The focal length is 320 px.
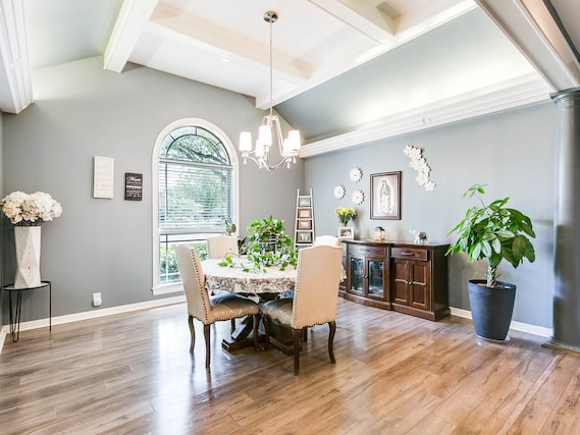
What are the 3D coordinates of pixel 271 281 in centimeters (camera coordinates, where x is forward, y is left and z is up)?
(249, 15, -50)

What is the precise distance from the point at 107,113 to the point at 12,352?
277 cm

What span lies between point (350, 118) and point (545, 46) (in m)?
3.00

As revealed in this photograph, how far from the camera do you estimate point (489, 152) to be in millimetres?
3688

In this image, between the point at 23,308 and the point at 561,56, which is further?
the point at 23,308

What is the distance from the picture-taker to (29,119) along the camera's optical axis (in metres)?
3.48

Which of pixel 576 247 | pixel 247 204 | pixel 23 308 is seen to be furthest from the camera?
pixel 247 204

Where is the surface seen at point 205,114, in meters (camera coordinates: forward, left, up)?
(4.78, 1.28, 1.55)

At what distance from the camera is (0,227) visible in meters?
3.21

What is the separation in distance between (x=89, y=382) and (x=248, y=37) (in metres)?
3.62

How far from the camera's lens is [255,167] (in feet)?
17.5

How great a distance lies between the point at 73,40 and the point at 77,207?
1.80m

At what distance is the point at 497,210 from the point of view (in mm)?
3123

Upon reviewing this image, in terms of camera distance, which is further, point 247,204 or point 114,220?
point 247,204

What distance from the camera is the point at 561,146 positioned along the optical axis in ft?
9.81

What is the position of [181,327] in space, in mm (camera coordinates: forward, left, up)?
(3513, 1199, -1219)

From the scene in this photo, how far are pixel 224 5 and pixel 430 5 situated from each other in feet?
6.27

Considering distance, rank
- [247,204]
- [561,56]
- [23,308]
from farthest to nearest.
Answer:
[247,204], [23,308], [561,56]

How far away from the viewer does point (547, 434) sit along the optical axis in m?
1.82

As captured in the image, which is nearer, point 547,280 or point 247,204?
point 547,280

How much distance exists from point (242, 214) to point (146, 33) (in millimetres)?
2728

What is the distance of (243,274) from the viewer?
8.58 feet

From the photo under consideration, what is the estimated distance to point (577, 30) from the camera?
2569 millimetres
